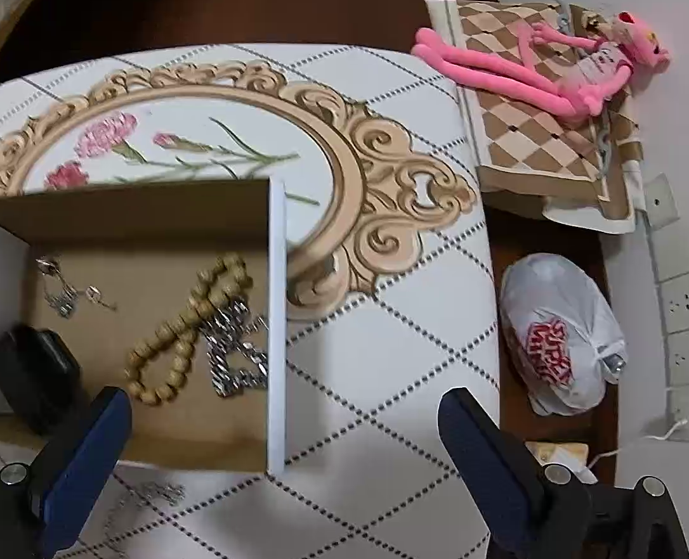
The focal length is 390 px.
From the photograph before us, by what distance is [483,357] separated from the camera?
0.221 meters

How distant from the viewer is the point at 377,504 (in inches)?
7.53

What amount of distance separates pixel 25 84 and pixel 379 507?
1.422 ft

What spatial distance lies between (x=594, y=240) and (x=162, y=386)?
0.841 m

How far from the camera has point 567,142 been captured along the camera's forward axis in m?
0.567

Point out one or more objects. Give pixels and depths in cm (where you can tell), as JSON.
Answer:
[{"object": "white plastic bag", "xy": [563, 343], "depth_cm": 51.7}, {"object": "wooden bead bracelet", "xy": [186, 330]}, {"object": "black case", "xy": [33, 371], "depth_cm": 14.0}, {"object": "silver chain", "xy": [236, 352]}]

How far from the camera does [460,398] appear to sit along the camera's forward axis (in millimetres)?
105

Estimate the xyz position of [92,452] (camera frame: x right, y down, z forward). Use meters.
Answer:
(-0.058, 0.042, 0.072)

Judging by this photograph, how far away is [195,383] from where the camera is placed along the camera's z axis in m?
0.193

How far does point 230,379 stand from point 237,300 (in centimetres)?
4.3

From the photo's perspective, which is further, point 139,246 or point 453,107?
point 453,107

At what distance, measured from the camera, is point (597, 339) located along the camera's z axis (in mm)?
537

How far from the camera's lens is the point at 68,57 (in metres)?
0.751

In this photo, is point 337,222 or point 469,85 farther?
point 469,85

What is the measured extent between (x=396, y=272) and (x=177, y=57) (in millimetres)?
235

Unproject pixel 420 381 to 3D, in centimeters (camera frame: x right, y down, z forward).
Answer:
(4.4, 5.7, 21.3)

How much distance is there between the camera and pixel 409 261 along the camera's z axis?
0.755 feet

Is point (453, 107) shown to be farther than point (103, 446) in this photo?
Yes
